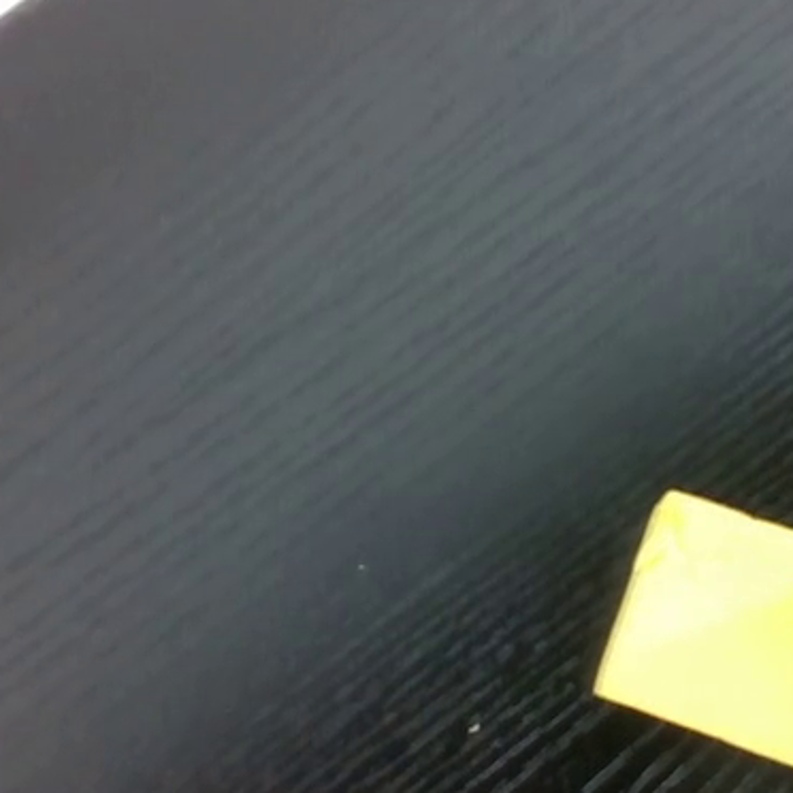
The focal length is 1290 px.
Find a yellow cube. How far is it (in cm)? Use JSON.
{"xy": [740, 615], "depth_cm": 21.2}
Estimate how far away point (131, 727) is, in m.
0.254
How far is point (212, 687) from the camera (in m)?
0.256
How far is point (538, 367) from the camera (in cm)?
27.3
